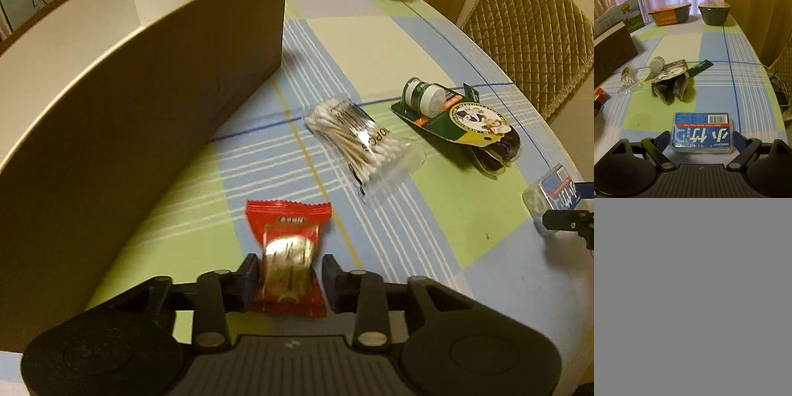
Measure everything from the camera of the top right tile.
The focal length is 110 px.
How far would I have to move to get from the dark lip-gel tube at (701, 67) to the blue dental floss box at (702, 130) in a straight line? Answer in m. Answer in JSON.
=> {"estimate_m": 0.17}
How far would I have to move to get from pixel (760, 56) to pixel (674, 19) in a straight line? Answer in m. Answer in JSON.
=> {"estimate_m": 0.66}
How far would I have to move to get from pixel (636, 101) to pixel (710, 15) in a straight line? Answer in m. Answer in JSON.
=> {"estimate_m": 0.39}
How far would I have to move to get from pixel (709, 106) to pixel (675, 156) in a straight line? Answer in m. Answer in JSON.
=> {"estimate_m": 0.10}
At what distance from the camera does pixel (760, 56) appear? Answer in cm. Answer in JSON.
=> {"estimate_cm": 71}
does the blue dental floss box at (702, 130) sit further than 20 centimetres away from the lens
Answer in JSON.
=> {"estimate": false}
